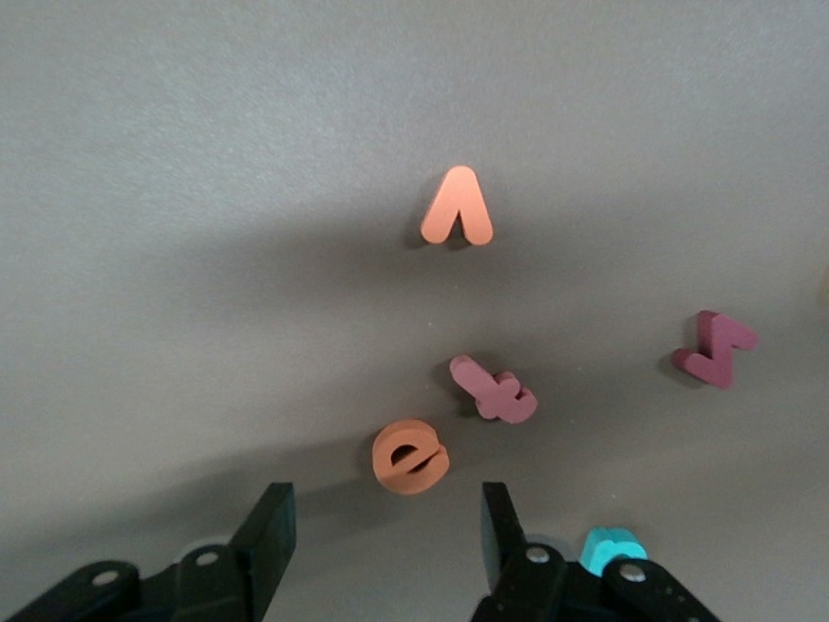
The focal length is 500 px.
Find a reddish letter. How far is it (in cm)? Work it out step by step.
Position in the image: (492, 389)
Edge pixels: (456, 357), (524, 420)
Apparent size = √((524 − 456)² + (420 − 357)²) = 93 px
True size ≈ 3.4 cm
Depth = focal length × true size / apparent size = 500 × 3.4 / 93 = 18.3 cm
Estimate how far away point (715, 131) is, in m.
0.17
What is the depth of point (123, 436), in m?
0.17
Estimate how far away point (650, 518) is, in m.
0.20
